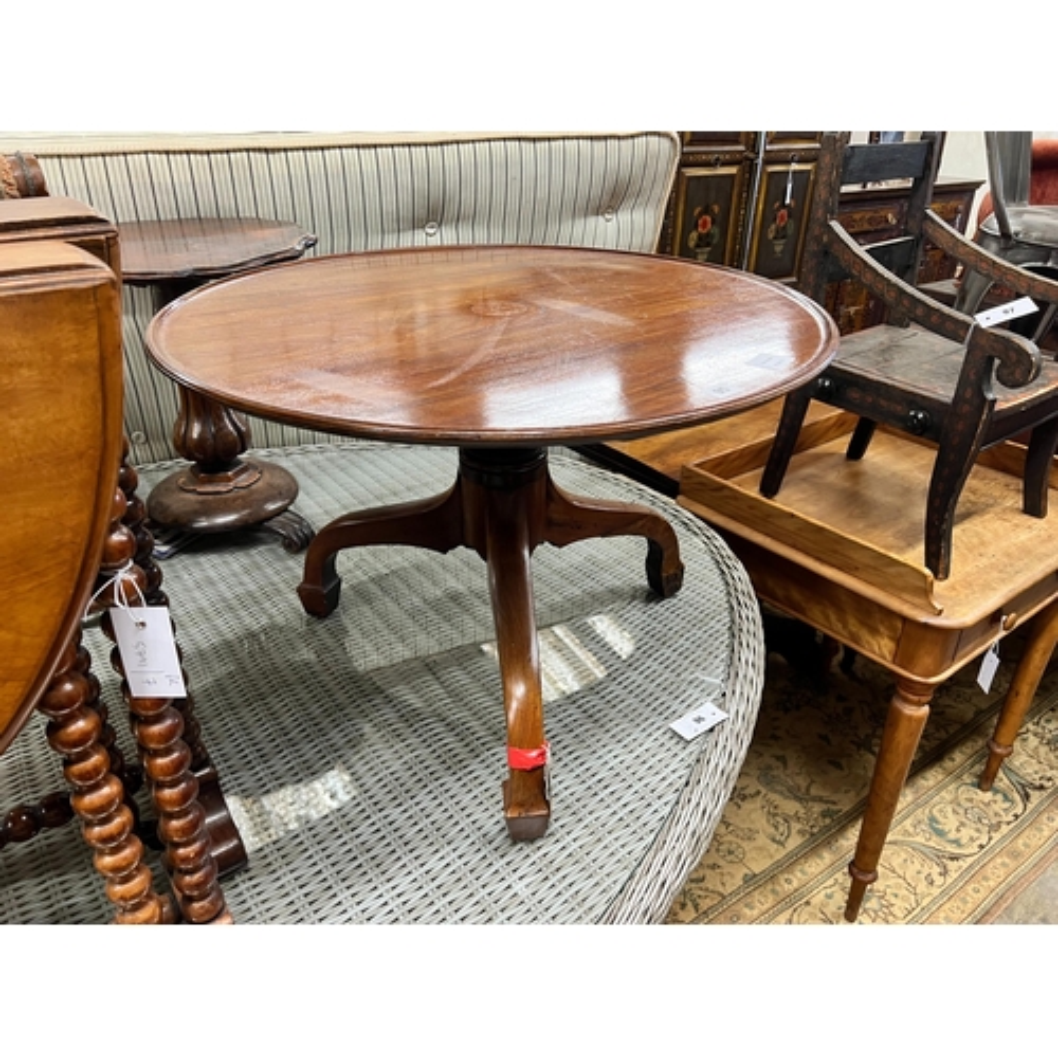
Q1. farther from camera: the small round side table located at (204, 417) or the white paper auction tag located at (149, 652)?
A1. the small round side table

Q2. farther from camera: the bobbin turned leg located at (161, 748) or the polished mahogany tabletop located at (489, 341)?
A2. the polished mahogany tabletop

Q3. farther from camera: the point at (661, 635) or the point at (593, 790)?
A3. the point at (661, 635)

